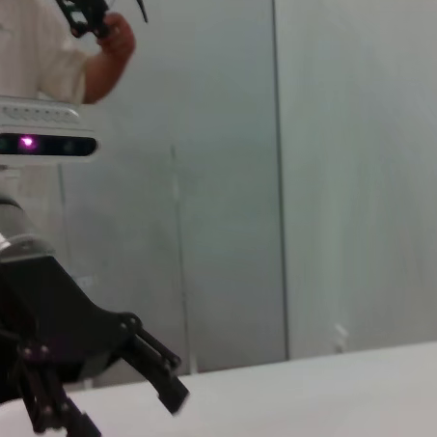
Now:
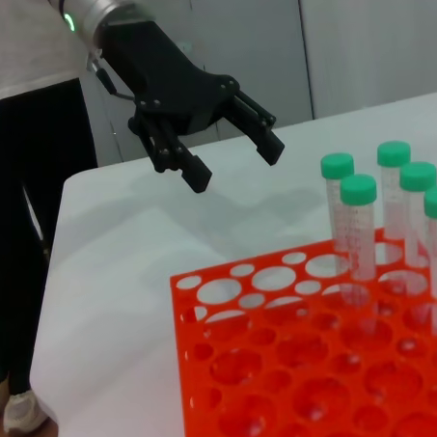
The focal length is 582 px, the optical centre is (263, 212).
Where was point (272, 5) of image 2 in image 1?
[259, 222]
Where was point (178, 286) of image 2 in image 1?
out of view
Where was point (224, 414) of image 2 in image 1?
out of view
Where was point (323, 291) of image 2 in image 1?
out of view
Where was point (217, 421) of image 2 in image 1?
out of view
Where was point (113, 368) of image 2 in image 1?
out of view
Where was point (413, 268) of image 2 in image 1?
out of view
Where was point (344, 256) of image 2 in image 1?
out of view
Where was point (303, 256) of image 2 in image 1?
out of view
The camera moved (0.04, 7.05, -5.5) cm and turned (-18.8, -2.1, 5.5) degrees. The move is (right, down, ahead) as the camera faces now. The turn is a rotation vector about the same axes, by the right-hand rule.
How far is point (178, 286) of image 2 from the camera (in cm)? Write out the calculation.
Same point in image 1: out of view, so can't triangulate
Depth by eye: about 39.1 cm
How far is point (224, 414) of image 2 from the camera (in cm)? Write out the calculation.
Same point in image 1: out of view, so can't triangulate
Depth by eye: about 28.5 cm
